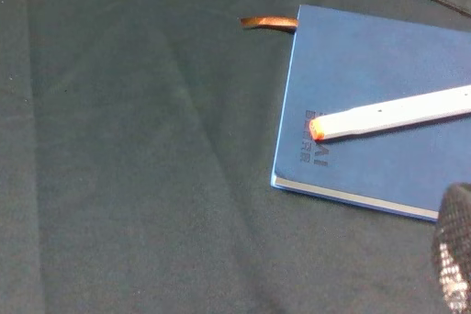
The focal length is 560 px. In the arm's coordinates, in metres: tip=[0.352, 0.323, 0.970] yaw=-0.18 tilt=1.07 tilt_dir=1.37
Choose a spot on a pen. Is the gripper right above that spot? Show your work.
Pen: at (392, 114)
Where the gripper would land: below the picture
Offset right in the picture: about 0.142 m
Offset up in the picture: about 0.166 m
Picture right, in the arm's axes = (cos(yaw), sin(yaw)) = (cos(-0.18), sin(-0.18)) = (0.984, -0.179)
Picture up, in the arm's axes = (-sin(yaw), cos(yaw)) = (0.179, 0.984)
Move = offset right * picture right + offset up * picture up = 0.142 * (0.984, -0.179) + 0.166 * (0.179, 0.984) = (0.169, 0.138) m
Goal = tip + move = (0.352, 0.323) + (0.169, 0.138) = (0.521, 0.461) m
Distance to move = sqrt(0.169^2 + 0.138^2) = 0.218 m
Lined up (within 0.02 m)? 0.218 >= 0.02, so no
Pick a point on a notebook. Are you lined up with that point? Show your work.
Notebook: at (379, 158)
Where the gripper would land: below the picture
Offset right in the picture: about 0.132 m
Offset up in the picture: about 0.141 m
Picture right, in the arm's axes = (cos(yaw), sin(yaw)) = (cos(-0.18), sin(-0.18)) = (0.984, -0.179)
Picture up, in the arm's axes = (-sin(yaw), cos(yaw)) = (0.179, 0.984)
Move = offset right * picture right + offset up * picture up = 0.132 * (0.984, -0.179) + 0.141 * (0.179, 0.984) = (0.155, 0.115) m
Goal = tip + move = (0.352, 0.323) + (0.155, 0.115) = (0.507, 0.438) m
Distance to move = sqrt(0.155^2 + 0.115^2) = 0.193 m
Lined up (within 0.02 m)? 0.193 >= 0.02, so no
